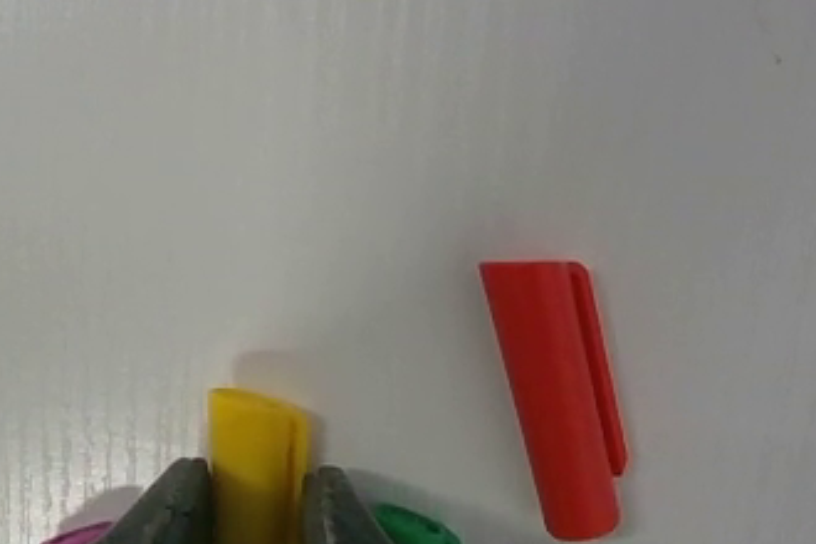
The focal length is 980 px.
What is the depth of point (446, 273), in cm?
14.1
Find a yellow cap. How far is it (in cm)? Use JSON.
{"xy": [258, 433], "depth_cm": 14.3}
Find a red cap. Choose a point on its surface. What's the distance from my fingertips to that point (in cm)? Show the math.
Where the fingertips would meet: at (275, 476), depth ≈ 14.9 cm
Red cap: at (542, 300), depth ≈ 13.2 cm
Forward = object depth - fingertip depth = 13.2 - 14.9 = -1.7 cm
Right of the fingertips ≈ 3.7 cm
Down from the fingertips ≈ -2.6 cm
Total distance = √(forward² + right² + down²) = √((-1.7)² + 3.7² + (-2.6)²) = 4.8 cm
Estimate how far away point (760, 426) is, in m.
0.140
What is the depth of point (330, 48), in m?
0.137
